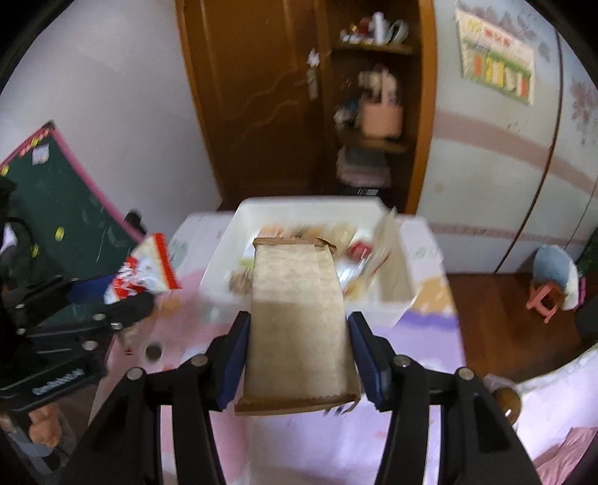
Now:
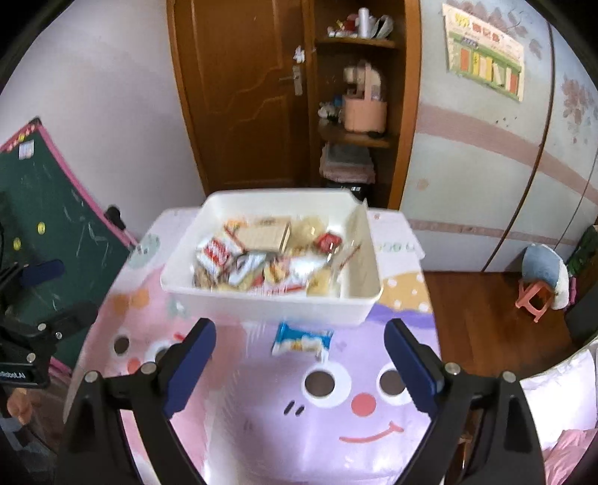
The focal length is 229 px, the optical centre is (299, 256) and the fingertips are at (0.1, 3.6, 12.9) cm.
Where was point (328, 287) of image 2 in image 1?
[362, 293]
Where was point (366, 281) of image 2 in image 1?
[397, 287]
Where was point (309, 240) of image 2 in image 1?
[341, 247]
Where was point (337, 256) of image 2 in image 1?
[369, 264]
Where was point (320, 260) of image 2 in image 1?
[354, 267]
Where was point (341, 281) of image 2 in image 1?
[374, 287]
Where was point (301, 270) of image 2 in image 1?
[338, 277]
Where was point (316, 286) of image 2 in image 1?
[351, 292]
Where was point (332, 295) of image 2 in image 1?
[366, 300]
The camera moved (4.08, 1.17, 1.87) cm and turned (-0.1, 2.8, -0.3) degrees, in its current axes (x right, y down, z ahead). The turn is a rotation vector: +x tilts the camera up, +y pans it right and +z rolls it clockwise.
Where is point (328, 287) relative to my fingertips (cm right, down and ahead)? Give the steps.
In image 1: (362, 293)
Lens distortion: too large to triangulate
Depth ≈ 34.7 cm
Right of the camera = (x - centre x) * depth / focal length = (328 - 299) * 34.7 / 229 = 4.4 cm
Down from the camera = (y - centre y) * depth / focal length = (287 - 256) * 34.7 / 229 = 4.7 cm
From the fingertips = (right, down, depth) - fingertips = (4.4, 4.7, 34.7) - (0.1, 3.6, 12.9) = (4.3, 1.1, 21.8) cm
If I closed now, would that point be between the fingertips? no
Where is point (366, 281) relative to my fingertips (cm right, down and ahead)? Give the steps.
In image 1: (397, 287)
Lens distortion: too large to triangulate
Depth ≈ 33.0 cm
Right of the camera ≈ 10.0 cm
Down from the camera ≈ 3.7 cm
From the fingertips = (right, down, depth) - fingertips = (10.0, 3.7, 33.0) - (0.1, 3.6, 12.9) = (9.9, 0.1, 20.1) cm
If I closed now, would that point be between the fingertips? no
